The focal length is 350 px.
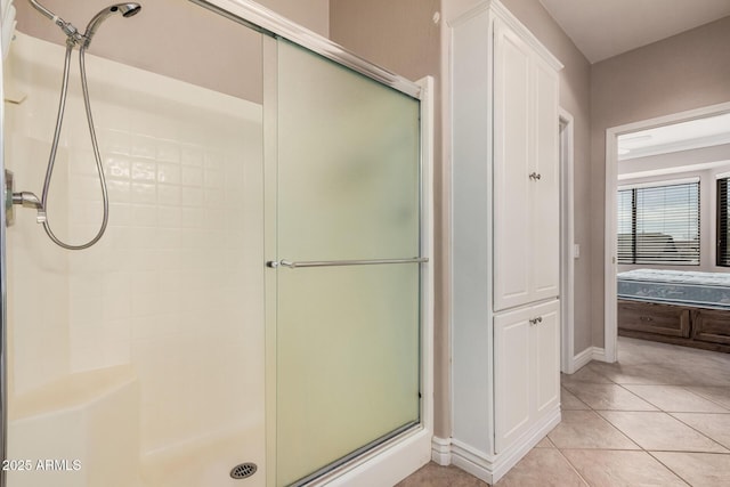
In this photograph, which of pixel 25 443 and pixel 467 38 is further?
pixel 467 38

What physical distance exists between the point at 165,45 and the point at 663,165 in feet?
21.2

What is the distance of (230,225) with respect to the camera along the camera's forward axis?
6.34ft

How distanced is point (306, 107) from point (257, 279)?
1075 millimetres

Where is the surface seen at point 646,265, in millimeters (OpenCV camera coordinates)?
(4736, 365, 5930)

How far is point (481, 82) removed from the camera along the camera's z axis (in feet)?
5.40

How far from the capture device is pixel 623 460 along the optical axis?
1.74m

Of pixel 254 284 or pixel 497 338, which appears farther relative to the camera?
pixel 254 284

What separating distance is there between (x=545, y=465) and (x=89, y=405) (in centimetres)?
195

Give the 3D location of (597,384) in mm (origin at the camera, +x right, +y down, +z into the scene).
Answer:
(1759, 1072, 2668)

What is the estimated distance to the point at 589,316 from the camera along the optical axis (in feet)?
10.4

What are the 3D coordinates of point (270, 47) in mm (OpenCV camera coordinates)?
(-332, -693, 1243)

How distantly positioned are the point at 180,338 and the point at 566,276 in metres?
2.76

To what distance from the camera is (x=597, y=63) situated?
323cm

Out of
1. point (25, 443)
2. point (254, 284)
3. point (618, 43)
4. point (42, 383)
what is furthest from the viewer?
point (618, 43)

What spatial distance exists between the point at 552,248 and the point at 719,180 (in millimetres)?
5077

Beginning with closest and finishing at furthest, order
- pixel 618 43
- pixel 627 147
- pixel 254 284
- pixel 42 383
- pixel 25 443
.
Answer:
pixel 25 443, pixel 42 383, pixel 254 284, pixel 618 43, pixel 627 147

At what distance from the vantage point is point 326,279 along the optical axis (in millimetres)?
1436

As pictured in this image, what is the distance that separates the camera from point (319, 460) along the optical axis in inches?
55.1

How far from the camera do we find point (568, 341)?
2.85 m

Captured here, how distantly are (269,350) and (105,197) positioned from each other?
0.89m

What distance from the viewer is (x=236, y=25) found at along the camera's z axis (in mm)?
1937

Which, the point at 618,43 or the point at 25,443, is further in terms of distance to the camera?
the point at 618,43
